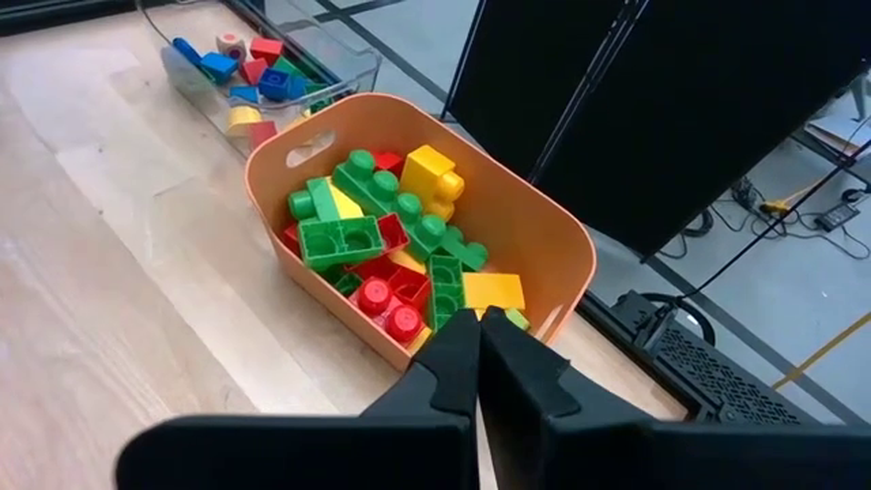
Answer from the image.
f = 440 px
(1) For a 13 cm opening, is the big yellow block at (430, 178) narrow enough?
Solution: Yes.
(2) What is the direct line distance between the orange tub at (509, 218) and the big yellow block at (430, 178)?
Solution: 8.6 cm.
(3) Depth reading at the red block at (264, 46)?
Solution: 55.0 cm.
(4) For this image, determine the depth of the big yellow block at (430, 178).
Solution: 42.2 cm.
